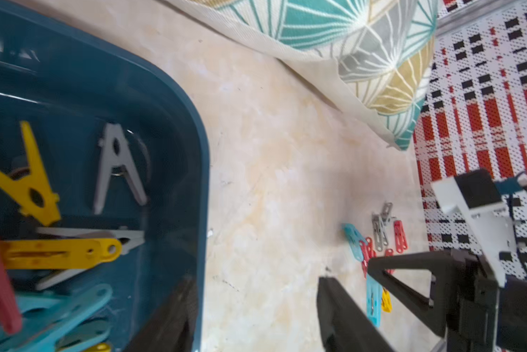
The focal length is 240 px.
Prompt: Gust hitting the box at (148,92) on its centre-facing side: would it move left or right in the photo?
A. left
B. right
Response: A

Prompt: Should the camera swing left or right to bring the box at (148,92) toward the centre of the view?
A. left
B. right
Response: A

